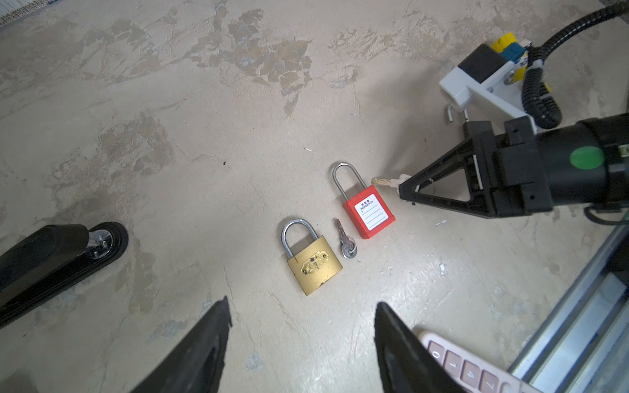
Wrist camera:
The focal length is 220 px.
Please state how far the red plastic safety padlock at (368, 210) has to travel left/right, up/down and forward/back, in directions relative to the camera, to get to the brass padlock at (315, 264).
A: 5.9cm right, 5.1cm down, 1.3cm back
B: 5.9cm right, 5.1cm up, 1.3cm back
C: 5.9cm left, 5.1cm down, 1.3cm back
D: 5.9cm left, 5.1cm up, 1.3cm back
C: 5.9cm left, 5.1cm down, 1.3cm back
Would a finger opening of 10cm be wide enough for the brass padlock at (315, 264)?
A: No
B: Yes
B: Yes
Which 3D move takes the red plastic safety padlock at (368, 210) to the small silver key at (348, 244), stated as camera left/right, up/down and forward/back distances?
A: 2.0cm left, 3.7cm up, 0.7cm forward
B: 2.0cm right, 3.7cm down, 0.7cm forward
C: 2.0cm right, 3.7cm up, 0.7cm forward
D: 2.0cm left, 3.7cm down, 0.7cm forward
D: 2.0cm left, 3.7cm down, 0.7cm forward
